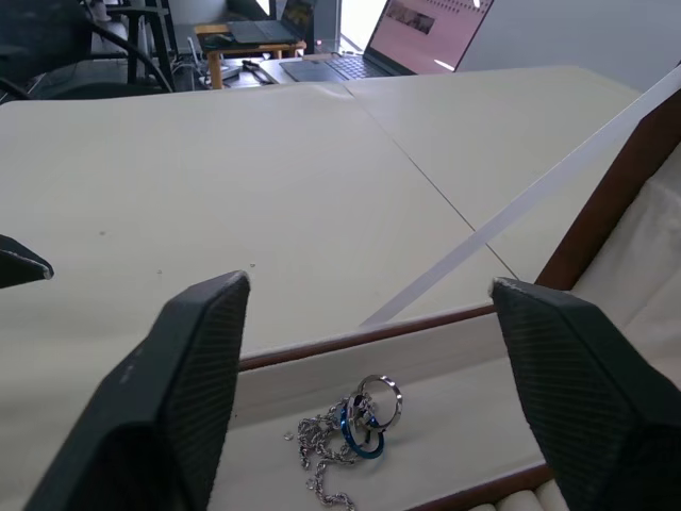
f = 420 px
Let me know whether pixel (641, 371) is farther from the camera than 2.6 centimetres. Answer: yes
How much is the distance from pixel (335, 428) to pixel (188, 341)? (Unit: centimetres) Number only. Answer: 11.0
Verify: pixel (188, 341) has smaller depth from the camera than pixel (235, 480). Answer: yes
